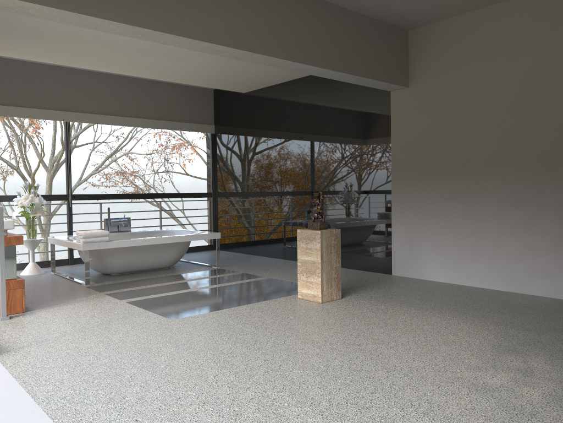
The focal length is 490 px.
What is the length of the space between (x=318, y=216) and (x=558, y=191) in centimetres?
233

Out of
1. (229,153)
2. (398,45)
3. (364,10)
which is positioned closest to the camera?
(364,10)

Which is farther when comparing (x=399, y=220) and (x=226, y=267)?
(x=226, y=267)

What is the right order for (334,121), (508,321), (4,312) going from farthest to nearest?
(334,121)
(4,312)
(508,321)

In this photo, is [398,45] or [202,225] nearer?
[398,45]

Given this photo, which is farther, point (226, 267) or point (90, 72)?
point (90, 72)

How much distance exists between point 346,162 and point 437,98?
1547 millimetres

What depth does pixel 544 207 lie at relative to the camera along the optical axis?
4.80 metres

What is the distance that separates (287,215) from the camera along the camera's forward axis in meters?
7.65

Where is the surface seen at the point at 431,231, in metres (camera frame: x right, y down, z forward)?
(1.77, 0.29, 5.75)

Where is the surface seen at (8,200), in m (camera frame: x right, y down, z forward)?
(-3.86, -0.09, 6.90)

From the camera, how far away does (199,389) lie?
268 cm

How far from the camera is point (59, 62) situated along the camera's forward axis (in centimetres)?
630

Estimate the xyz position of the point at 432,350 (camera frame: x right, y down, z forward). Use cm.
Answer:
(101, 96, 327)

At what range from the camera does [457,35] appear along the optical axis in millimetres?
5431

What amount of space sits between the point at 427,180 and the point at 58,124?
6.69 meters

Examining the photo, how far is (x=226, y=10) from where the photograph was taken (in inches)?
163

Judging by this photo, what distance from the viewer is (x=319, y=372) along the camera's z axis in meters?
2.89

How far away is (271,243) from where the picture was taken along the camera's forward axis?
7.97 metres

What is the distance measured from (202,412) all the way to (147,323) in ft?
5.97

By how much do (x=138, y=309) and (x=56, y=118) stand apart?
4.08 m

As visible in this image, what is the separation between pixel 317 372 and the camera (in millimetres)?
2901

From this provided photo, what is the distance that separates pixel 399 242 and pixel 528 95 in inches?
87.2
